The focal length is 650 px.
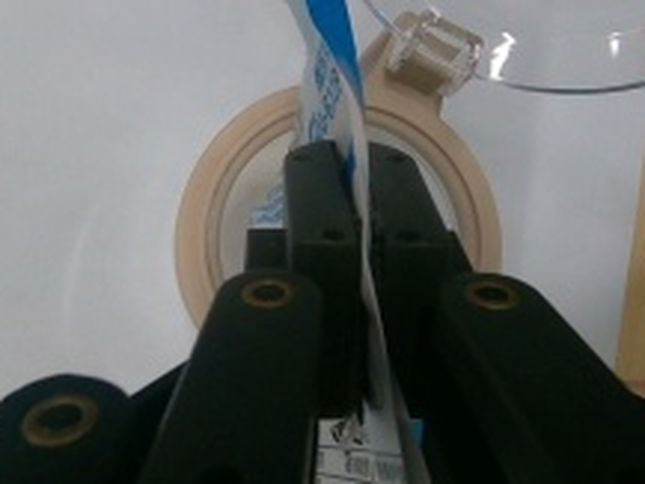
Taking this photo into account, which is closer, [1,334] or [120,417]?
[120,417]

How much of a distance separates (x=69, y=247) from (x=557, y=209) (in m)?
0.194

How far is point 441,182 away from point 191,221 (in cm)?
6.3

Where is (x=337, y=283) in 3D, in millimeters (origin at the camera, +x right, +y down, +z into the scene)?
(2, 6, 88)

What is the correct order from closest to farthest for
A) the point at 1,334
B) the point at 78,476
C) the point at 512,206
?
the point at 78,476, the point at 1,334, the point at 512,206

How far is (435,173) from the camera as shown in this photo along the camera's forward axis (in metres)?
0.163

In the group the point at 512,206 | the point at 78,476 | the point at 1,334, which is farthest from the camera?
the point at 512,206

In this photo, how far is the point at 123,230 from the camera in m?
0.231

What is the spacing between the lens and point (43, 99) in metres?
0.228

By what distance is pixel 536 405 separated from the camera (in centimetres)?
6.1

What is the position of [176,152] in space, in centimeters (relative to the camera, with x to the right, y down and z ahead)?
(-5.4, -3.3, 23.8)

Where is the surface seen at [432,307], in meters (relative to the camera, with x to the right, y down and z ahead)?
(0.014, 0.008, 0.085)

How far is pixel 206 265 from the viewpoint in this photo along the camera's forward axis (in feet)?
0.478

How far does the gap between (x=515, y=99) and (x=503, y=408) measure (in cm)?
23.3

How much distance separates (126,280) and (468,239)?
0.419 ft

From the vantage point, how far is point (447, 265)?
0.089 metres

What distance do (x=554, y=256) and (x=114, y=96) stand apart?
0.186 metres

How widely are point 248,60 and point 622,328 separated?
0.625ft

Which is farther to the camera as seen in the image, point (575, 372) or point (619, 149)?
point (619, 149)

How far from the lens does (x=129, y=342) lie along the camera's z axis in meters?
0.230

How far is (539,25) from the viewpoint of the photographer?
28.1cm

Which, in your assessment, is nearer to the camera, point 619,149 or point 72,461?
point 72,461

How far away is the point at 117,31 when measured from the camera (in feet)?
0.773
